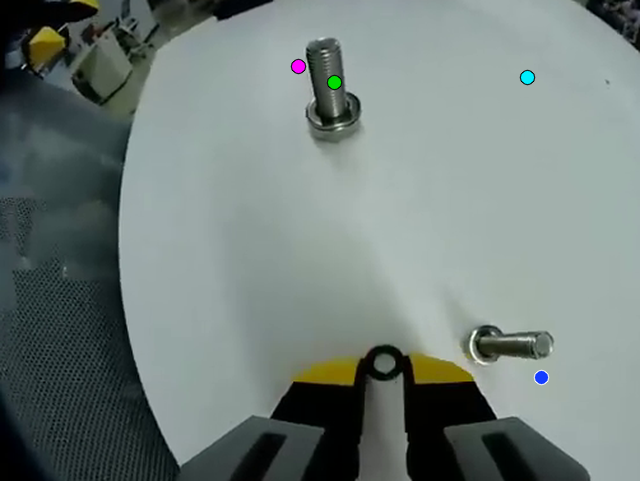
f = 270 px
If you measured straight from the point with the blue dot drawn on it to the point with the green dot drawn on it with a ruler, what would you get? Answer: 20.7 centimeters
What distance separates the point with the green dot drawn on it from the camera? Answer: 13.7 centimeters
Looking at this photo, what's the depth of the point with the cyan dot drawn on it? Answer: 17.3 centimeters
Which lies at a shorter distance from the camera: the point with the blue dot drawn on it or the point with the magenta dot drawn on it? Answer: the point with the blue dot drawn on it
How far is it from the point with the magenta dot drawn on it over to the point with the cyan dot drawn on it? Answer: 22.9 centimeters
